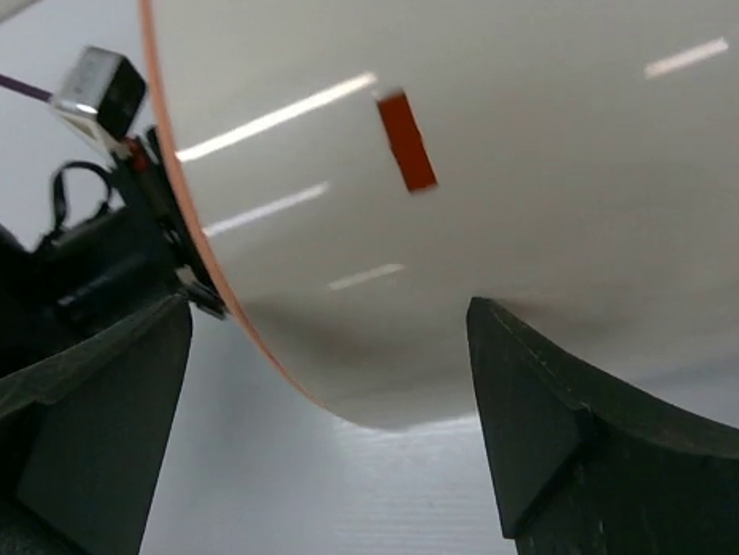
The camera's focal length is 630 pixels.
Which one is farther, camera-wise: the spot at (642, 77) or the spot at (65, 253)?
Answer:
spot at (65, 253)
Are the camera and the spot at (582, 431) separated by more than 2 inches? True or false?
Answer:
true
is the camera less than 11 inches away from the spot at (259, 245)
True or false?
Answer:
true
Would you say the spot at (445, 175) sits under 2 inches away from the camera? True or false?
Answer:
false
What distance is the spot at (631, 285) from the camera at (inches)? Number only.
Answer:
5.2
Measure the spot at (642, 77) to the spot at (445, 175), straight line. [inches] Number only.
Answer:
1.6
